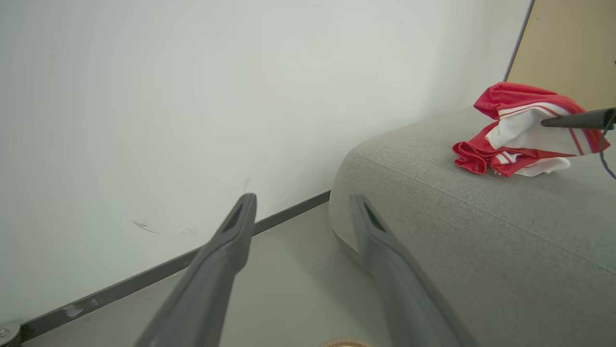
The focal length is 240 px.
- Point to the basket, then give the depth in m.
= Not in this picture
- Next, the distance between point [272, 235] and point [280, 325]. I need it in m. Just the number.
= 0.285
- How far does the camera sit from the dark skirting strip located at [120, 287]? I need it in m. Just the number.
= 0.574
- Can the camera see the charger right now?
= No
